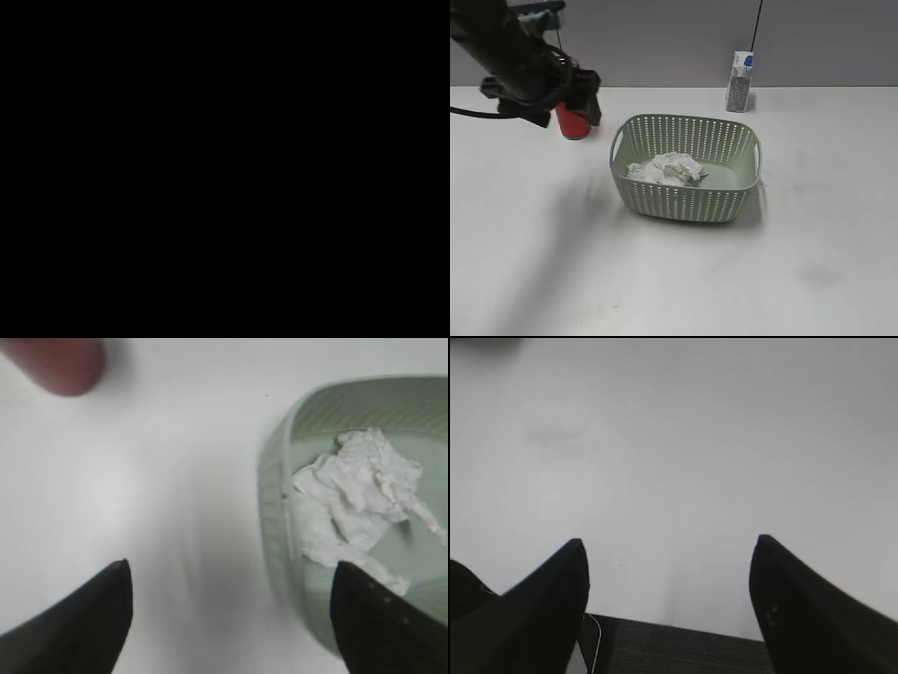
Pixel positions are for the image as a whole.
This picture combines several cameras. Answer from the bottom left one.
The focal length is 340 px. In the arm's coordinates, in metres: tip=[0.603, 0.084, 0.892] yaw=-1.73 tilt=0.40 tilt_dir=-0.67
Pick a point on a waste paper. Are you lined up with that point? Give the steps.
Waste paper: at (360, 488)
Going straight down, the gripper lands at: (192, 538)
Offset right in the image ≈ 0.126 m
Offset up in the image ≈ 0.037 m
Image right, in the arm's axes = (cos(yaw), sin(yaw)) = (cos(-1.73), sin(-1.73)) = (-0.159, -0.987)
Image up, in the arm's axes = (-sin(yaw), cos(yaw)) = (0.987, -0.159)
Move = offset right · image right + offset up · image up = 0.126 · (-0.159, -0.987) + 0.037 · (0.987, -0.159) = (0.016, -0.130) m
Target = tip + move = (0.603, 0.084) + (0.016, -0.130) = (0.619, -0.046) m
Length of the move = √(0.016² + (-0.130)²) = 0.131 m
Lined up (within 0.02 m)? 0.131 ≥ 0.02, so no
